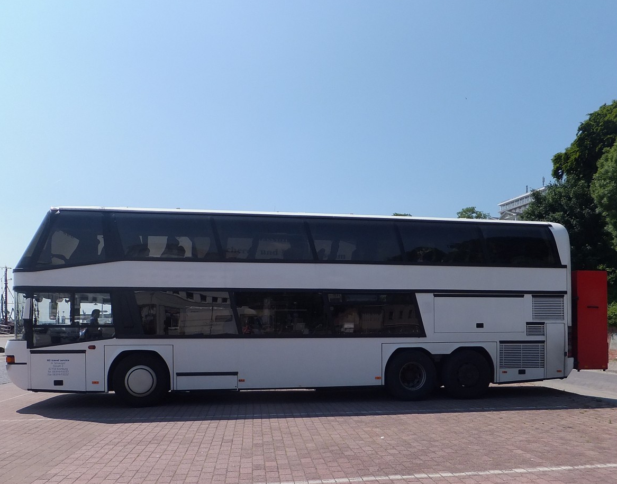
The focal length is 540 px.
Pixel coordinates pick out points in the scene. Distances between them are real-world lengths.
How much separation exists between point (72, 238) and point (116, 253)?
95 centimetres

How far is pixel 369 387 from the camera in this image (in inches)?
481

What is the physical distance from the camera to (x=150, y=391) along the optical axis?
11126 millimetres

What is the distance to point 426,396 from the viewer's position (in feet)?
39.3

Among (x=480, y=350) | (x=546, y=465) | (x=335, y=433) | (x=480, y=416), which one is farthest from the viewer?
(x=480, y=350)

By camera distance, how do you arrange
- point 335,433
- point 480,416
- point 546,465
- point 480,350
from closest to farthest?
point 546,465
point 335,433
point 480,416
point 480,350

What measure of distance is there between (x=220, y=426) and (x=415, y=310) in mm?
5024

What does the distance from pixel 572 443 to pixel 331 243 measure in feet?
19.6

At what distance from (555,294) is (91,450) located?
10.3m

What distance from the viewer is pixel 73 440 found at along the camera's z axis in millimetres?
8241

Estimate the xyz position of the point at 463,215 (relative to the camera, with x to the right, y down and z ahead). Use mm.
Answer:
(19642, -3422, 68589)

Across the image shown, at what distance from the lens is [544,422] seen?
9405mm

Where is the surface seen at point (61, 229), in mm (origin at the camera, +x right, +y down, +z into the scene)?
(-5071, -249, 11060)

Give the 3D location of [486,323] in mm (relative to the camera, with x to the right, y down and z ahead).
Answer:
(4049, 1854, 12299)

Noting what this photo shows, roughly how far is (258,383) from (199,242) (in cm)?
325

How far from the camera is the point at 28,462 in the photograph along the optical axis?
701 cm

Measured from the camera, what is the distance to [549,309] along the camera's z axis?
41.1ft

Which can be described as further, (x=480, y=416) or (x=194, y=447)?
(x=480, y=416)

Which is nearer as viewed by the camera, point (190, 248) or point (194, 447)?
point (194, 447)

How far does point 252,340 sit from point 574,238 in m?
23.2

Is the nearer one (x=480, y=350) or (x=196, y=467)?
(x=196, y=467)

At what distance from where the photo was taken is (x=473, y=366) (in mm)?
12175

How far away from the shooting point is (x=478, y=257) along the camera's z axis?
12309 mm
